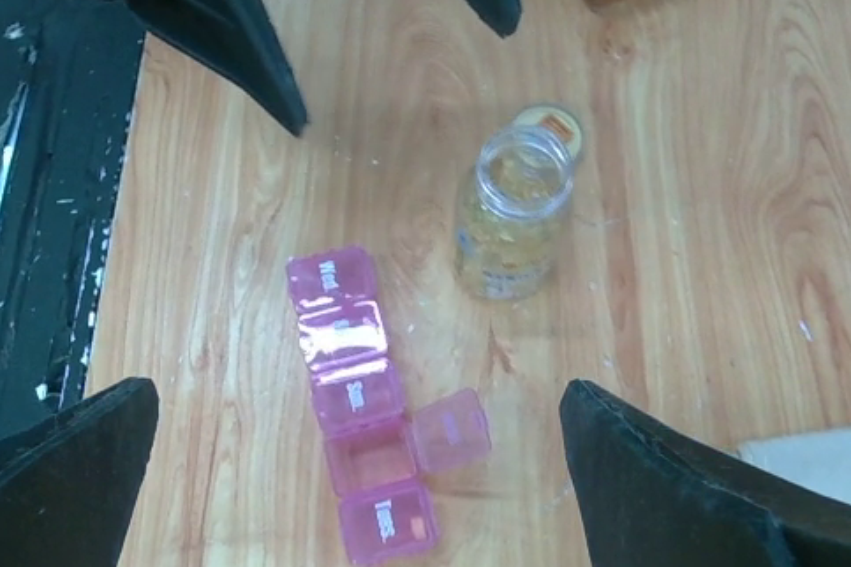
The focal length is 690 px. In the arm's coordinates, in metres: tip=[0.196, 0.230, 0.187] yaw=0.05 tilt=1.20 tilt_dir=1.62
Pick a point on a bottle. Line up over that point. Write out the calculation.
Bottle: at (515, 198)
Going straight down, the gripper lands at: (375, 477)
Offset right in the image ≈ 0.056 m
Offset up in the image ≈ 0.100 m
Image right, in the arm's axes = (cos(yaw), sin(yaw)) = (cos(0.05), sin(0.05)) = (0.999, 0.050)
Image up, in the arm's axes = (-sin(yaw), cos(yaw)) = (-0.050, 0.999)
Move = offset right · image right + offset up · image up = 0.056 · (0.999, 0.050) + 0.100 · (-0.050, 0.999) = (0.051, 0.103) m
New position = tip + move = (0.196, 0.230) + (0.051, 0.103) = (0.247, 0.333) m
Distance to move = √(0.051² + 0.103²) = 0.115 m
Lined up before moving (within 0.02 m)? 0.115 ≥ 0.02, so no
